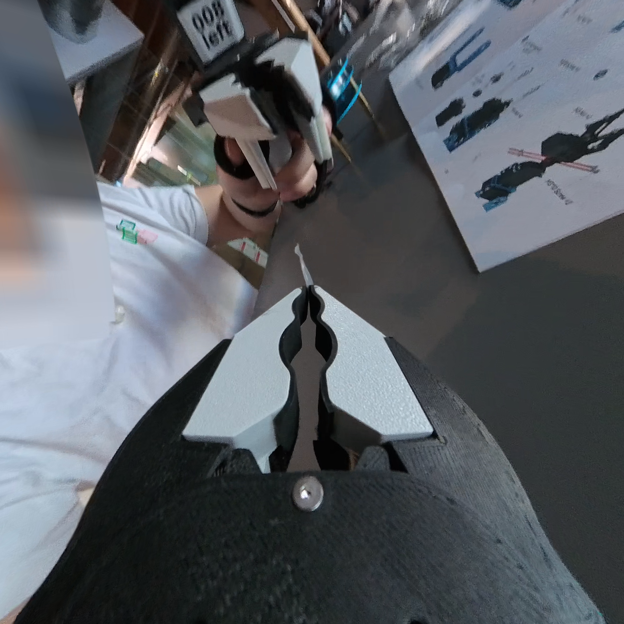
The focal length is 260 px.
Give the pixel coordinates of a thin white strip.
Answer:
(303, 265)

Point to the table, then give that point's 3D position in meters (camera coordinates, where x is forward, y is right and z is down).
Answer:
(439, 304), at (0.156, 0.076, -0.005)

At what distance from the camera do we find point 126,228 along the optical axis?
32.4cm

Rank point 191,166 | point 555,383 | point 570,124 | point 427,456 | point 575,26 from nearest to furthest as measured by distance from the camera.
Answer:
1. point 427,456
2. point 555,383
3. point 570,124
4. point 575,26
5. point 191,166

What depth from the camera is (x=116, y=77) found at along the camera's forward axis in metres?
3.097

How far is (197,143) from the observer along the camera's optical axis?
3207 millimetres

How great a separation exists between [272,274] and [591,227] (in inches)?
11.31

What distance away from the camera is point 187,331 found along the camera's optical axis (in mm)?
292

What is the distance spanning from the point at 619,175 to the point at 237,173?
23.0 centimetres

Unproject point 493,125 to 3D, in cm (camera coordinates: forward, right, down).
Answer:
(19.3, 13.4, -13.7)

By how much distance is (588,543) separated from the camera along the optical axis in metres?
0.082

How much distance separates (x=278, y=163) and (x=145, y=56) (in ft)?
18.920

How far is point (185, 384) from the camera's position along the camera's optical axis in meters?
0.078

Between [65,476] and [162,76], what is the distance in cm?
584.8

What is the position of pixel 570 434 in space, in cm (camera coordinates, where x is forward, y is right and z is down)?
(9.5, 9.4, 4.4)

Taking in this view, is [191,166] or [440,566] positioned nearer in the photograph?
[440,566]

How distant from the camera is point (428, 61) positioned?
0.292 m

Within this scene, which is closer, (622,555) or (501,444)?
(622,555)

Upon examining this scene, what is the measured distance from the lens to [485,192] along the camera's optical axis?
170 millimetres
